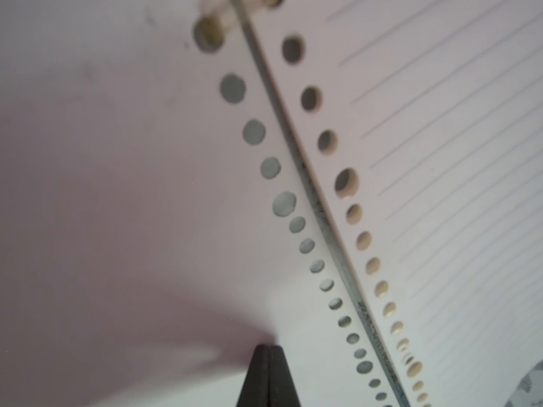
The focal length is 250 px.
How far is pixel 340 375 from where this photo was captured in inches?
4.08

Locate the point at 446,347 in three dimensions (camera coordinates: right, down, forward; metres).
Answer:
(0.083, 0.064, 0.117)

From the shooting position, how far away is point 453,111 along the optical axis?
2.99 inches

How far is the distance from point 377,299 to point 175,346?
70 millimetres

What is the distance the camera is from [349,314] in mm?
91

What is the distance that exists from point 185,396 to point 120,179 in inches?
2.86

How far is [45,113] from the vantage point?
0.167ft

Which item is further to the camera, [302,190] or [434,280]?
[434,280]

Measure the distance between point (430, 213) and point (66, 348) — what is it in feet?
0.378

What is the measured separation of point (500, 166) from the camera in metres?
0.087

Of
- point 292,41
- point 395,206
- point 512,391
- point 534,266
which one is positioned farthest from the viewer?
point 512,391

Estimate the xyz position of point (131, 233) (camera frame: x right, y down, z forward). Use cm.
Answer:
(-3.4, 0.7, 6.3)

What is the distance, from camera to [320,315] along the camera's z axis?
8.7 cm

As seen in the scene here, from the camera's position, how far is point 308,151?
6.5cm

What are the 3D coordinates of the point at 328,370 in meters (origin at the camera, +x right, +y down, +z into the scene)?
(0.023, 0.063, 0.100)

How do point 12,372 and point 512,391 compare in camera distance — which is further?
point 512,391

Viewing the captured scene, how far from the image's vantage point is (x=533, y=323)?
132mm

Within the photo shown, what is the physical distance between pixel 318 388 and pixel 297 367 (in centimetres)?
1.9

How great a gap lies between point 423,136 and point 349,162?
2.6 centimetres

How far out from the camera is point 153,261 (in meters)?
0.066

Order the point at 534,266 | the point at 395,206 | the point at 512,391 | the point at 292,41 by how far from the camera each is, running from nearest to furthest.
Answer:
the point at 292,41 < the point at 395,206 < the point at 534,266 < the point at 512,391

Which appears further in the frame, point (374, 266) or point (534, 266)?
point (534, 266)

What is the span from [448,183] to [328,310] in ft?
0.183
